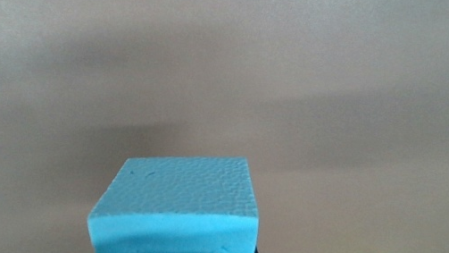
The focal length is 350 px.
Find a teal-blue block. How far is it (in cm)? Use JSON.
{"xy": [173, 222], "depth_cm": 11.3}
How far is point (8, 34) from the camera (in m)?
0.274
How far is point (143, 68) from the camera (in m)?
0.279
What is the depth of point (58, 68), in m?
0.281
